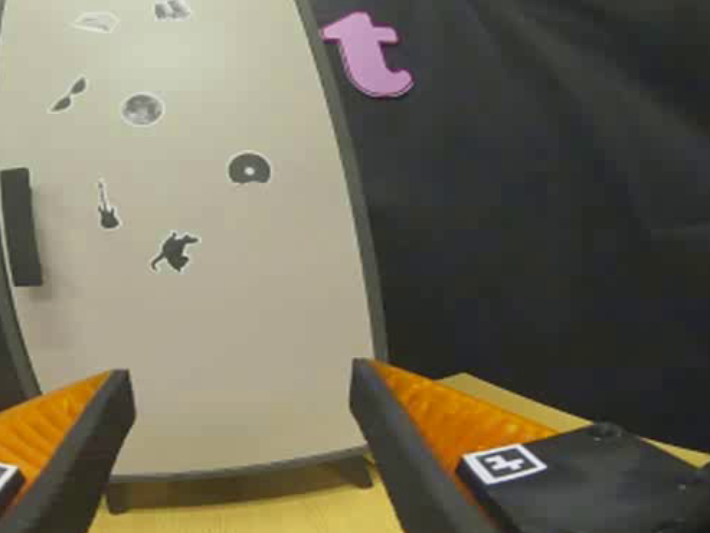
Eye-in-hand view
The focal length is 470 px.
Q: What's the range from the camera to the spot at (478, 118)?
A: That's 119.6 centimeters.
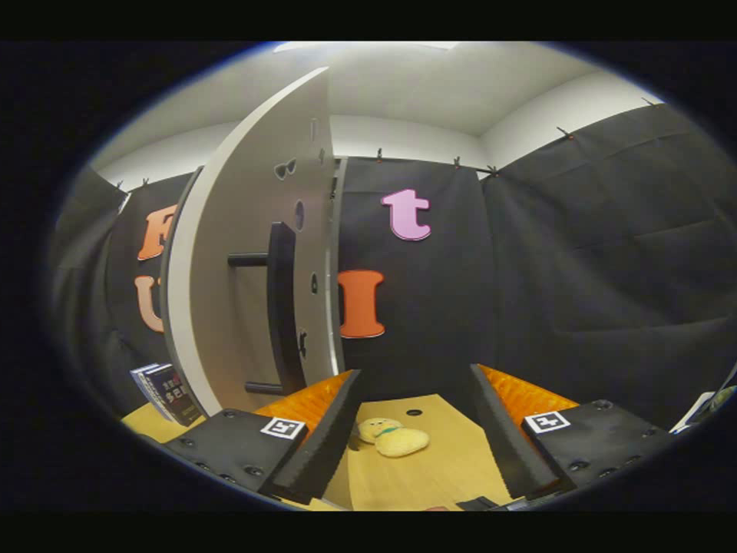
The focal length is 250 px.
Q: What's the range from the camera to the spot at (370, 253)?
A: That's 99.1 centimeters.
